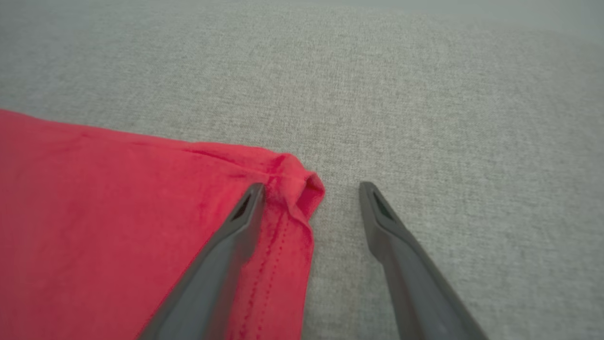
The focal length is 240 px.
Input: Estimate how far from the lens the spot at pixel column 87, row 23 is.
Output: About 7.0in
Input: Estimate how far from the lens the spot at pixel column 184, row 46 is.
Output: About 6.2in
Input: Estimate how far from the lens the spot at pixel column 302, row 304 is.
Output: About 3.2in
